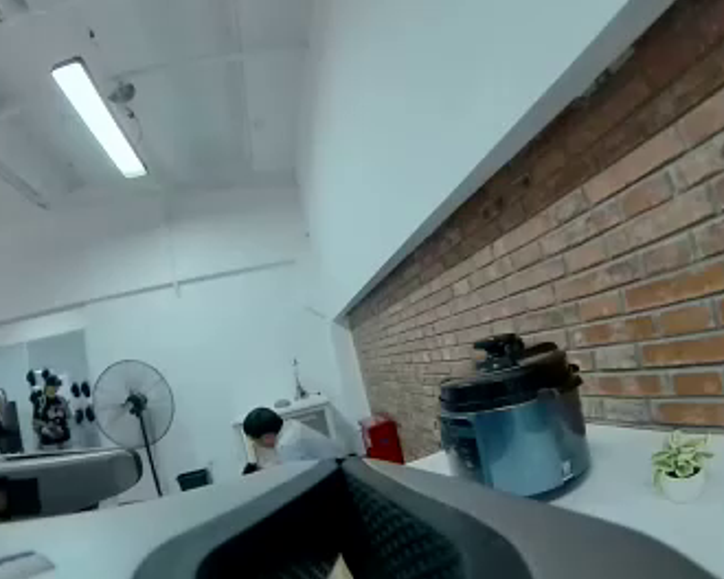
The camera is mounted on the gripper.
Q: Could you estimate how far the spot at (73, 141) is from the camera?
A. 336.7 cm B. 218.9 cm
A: B
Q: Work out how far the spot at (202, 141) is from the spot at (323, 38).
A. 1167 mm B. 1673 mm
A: B
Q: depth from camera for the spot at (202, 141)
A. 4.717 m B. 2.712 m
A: B
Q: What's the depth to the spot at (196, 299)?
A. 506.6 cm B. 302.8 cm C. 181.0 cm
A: B
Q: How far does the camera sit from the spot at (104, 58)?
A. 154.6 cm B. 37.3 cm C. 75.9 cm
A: A
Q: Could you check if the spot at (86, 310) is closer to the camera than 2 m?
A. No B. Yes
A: A
